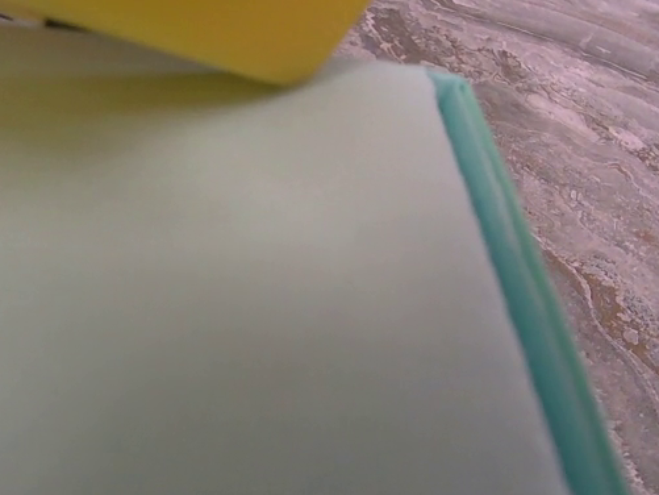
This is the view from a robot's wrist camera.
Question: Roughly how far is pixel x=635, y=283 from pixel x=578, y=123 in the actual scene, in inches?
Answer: They're about 4 in apart.

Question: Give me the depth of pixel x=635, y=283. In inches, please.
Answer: I'd say 7 in.

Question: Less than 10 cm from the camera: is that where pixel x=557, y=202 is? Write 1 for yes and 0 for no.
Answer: 0

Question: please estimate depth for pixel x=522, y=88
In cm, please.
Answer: The camera is 24 cm from pixel x=522, y=88.

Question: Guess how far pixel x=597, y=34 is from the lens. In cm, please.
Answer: Depth: 30 cm.

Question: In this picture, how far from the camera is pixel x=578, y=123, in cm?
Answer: 23 cm.

